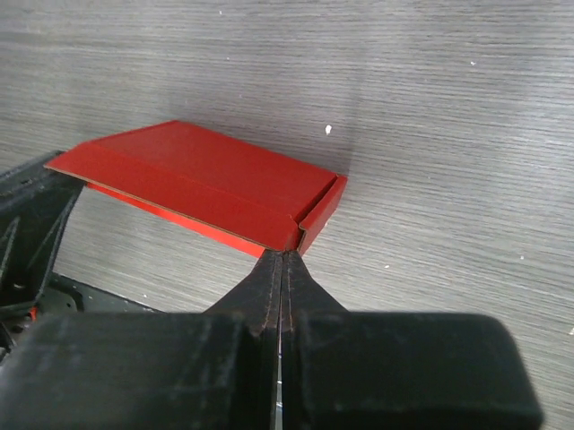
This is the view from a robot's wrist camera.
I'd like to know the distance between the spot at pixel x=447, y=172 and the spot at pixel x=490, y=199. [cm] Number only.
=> 2.7
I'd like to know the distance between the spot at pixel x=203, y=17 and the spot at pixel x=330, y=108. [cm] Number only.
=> 9.8
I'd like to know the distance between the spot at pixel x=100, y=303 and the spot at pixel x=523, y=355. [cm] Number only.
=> 37.2
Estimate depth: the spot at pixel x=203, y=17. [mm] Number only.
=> 215
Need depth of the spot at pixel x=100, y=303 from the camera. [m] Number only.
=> 0.362
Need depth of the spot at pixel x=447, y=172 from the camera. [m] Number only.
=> 0.196
